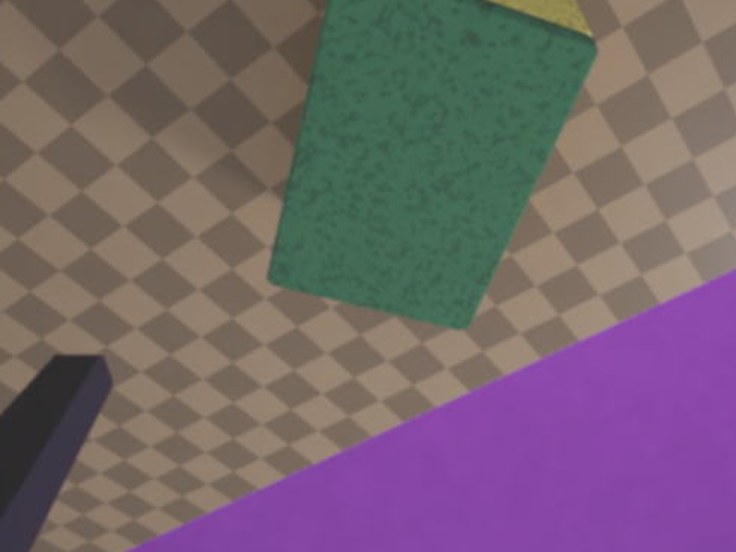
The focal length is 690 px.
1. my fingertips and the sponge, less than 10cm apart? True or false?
True.
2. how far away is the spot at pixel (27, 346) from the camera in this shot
Roughly 26.1cm.
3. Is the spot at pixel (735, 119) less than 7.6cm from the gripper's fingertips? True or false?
False.
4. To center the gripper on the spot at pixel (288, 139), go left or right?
Left.
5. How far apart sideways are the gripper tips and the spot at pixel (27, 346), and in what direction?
Left by 15.9cm.
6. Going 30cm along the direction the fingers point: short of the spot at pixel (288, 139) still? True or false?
False.
